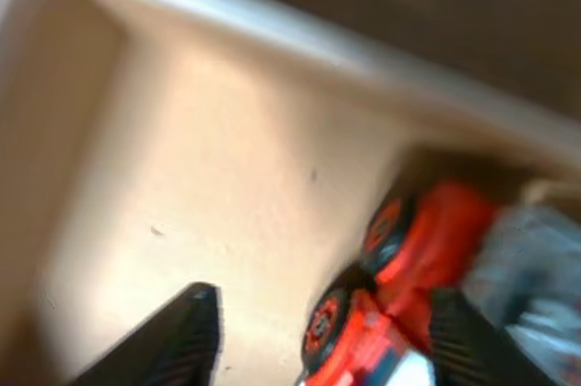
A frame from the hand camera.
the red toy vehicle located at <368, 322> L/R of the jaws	right
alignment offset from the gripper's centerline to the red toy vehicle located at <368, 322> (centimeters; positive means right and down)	[1.5, 5.3]
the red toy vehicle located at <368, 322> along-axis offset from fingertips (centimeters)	5.5
